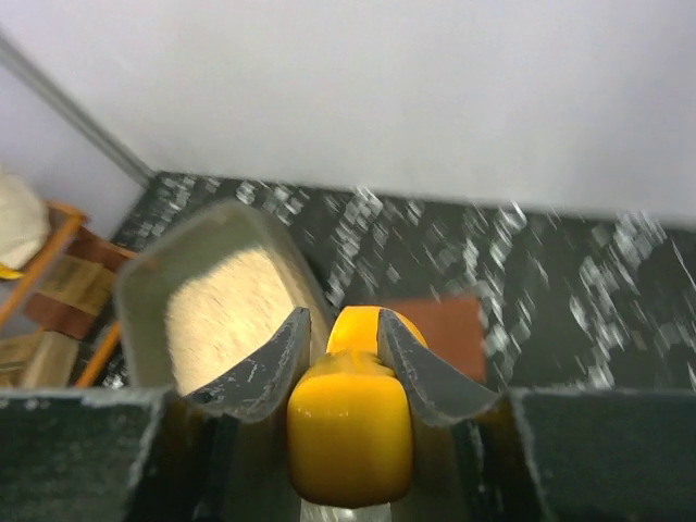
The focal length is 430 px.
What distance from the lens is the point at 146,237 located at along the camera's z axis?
0.792m

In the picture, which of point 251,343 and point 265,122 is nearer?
point 251,343

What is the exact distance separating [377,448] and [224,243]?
2.008 feet

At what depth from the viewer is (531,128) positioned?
45.1 cm

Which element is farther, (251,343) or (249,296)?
(249,296)

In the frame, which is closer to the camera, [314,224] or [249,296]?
[249,296]

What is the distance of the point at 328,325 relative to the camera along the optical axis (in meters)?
0.468

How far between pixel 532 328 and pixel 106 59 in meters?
0.690

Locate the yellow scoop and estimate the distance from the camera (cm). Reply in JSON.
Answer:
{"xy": [348, 434], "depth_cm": 7.6}

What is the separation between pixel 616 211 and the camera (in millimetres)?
508

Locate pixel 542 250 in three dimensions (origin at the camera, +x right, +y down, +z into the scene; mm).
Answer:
(231, -18, 516)

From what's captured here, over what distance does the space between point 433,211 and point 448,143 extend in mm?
110

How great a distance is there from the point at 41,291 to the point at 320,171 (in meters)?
0.496

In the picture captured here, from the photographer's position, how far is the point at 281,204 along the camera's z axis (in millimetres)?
711

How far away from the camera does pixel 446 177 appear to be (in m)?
0.577

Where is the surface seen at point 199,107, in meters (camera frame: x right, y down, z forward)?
(-0.231, -0.240, 0.641)

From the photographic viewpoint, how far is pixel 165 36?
52.9 cm

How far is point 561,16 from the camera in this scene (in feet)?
1.116
